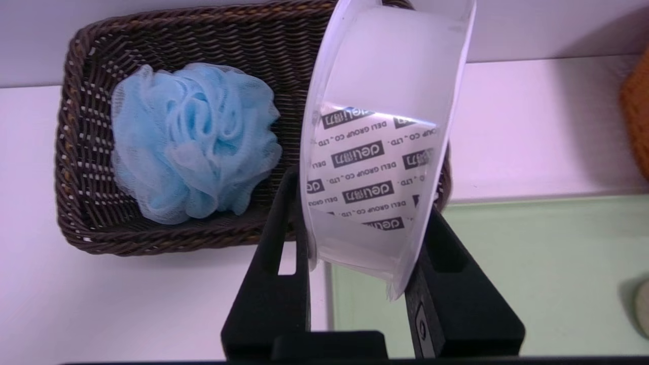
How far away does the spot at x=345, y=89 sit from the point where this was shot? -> 2.6 inches
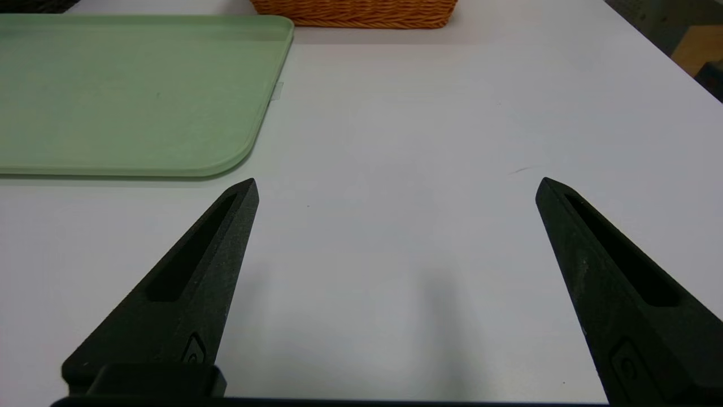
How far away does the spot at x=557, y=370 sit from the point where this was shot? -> 6.7 inches
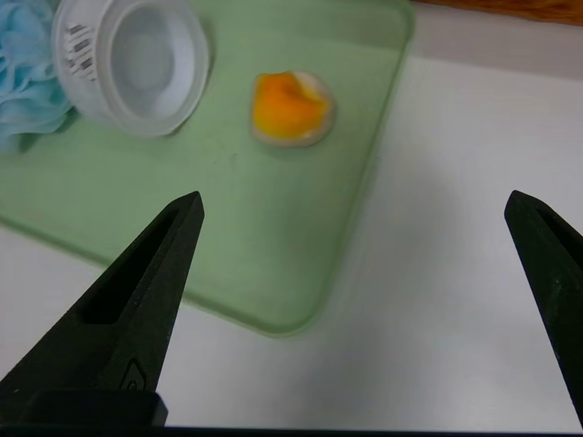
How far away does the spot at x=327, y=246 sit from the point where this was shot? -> 10.8 inches
